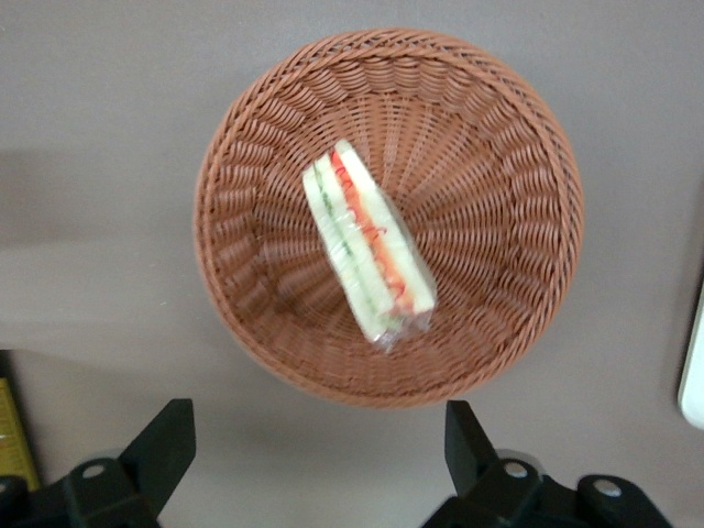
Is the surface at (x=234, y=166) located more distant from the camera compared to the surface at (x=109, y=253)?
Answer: Nope.
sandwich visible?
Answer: Yep.
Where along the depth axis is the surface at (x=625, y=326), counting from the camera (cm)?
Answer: 39.4 centimeters.
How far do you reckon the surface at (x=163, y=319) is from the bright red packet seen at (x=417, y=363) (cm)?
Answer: Bright red packet not visible.
